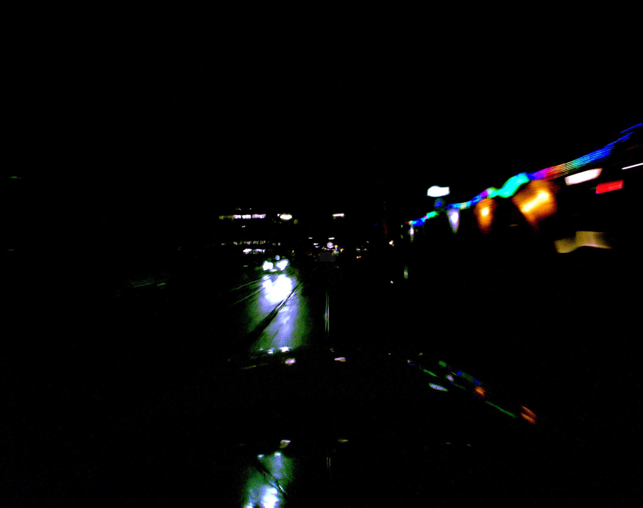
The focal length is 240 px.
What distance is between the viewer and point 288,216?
127 ft

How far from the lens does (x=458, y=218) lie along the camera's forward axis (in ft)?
63.0

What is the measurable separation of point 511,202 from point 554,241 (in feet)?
12.1

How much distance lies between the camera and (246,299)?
334 inches

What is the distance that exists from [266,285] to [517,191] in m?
14.5

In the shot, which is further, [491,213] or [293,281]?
[491,213]

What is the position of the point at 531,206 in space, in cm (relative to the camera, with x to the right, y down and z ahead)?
(1056, -231, 1233)

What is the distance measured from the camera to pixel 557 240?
1119 cm

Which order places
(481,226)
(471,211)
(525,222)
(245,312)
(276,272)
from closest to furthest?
(245,312) → (525,222) → (481,226) → (471,211) → (276,272)

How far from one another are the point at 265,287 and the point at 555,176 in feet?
46.9

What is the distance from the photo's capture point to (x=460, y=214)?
18866 millimetres

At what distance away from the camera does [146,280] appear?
11.3m

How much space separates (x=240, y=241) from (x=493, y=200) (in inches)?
1488

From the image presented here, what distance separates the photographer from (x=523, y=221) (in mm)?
13286

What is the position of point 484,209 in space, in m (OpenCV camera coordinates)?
(10.55, -2.83, 16.07)

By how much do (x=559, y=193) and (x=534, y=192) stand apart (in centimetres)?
131

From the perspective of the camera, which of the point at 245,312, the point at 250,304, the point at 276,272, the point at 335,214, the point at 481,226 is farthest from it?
the point at 335,214

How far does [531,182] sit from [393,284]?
8679 millimetres

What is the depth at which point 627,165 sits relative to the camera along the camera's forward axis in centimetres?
654

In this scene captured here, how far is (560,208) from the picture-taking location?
11031mm

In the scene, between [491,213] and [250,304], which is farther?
[491,213]

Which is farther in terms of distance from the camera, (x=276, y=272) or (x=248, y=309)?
(x=276, y=272)

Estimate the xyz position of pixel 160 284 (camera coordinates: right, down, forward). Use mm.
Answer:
(-8319, 1603, 12128)
